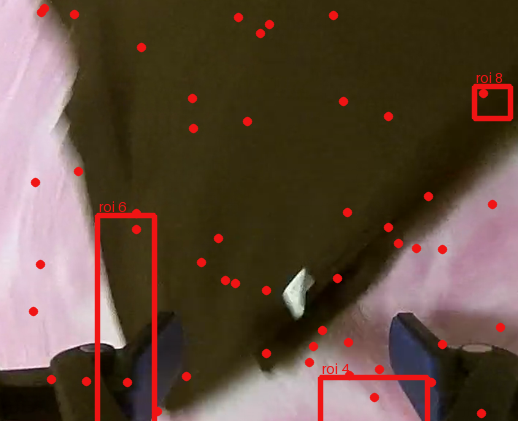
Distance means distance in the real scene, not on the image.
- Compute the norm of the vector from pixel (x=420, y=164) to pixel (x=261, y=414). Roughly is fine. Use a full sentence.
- The distance separating pixel (x=420, y=164) and pixel (x=261, y=414) is roughly 103 mm.
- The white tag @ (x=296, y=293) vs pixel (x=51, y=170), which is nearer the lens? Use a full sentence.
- Of the two, the white tag @ (x=296, y=293) and pixel (x=51, y=170), the one nearest the camera is the white tag @ (x=296, y=293).
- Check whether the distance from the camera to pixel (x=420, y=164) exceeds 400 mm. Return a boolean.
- False
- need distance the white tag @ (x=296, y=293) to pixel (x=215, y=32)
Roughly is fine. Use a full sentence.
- distance from the white tag @ (x=296, y=293) to pixel (x=215, y=32) is roughly 117 mm
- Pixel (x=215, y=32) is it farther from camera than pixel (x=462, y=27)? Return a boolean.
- True
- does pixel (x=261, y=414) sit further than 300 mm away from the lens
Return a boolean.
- False
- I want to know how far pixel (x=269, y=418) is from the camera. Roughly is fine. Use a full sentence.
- The range from the camera to pixel (x=269, y=418) is 184 mm.
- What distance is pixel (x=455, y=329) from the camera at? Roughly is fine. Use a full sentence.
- Looking through the camera, pixel (x=455, y=329) is about 147 mm away.
